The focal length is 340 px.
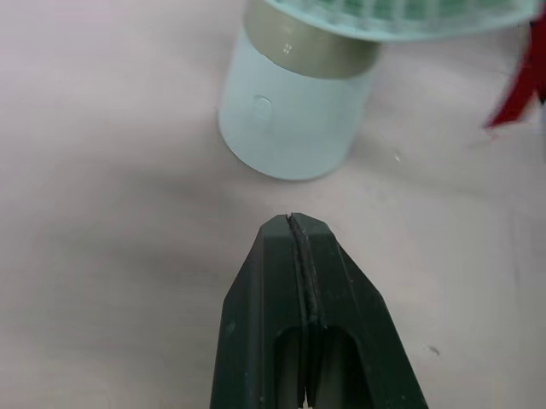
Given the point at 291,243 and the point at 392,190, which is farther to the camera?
the point at 392,190

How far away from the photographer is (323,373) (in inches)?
2.45

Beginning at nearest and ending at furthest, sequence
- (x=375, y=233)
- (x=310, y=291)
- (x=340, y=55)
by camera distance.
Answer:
(x=310, y=291), (x=340, y=55), (x=375, y=233)

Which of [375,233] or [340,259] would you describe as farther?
[375,233]

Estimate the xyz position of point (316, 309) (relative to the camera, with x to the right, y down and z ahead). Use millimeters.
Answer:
(8, 19, 60)

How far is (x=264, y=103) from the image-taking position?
0.146 metres

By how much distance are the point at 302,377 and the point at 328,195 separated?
12.2cm

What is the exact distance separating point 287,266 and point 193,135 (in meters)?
0.131

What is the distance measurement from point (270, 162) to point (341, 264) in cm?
10.7

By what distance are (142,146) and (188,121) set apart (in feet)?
0.097

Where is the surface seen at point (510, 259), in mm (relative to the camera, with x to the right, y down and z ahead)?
(127, 30, 176)

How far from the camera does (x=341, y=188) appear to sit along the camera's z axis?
18.0 cm

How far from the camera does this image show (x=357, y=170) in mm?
187

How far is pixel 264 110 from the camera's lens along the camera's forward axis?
14.8 centimetres

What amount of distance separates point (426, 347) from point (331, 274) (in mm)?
108

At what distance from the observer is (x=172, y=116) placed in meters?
0.185

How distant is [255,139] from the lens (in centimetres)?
16.2

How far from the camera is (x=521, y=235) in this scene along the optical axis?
0.186 m

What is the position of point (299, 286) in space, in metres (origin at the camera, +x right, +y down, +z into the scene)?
(0.005, 0.016, 0.065)

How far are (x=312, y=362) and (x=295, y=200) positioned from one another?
0.114 metres

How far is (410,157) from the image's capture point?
198mm

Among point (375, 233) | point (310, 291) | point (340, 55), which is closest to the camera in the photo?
point (310, 291)
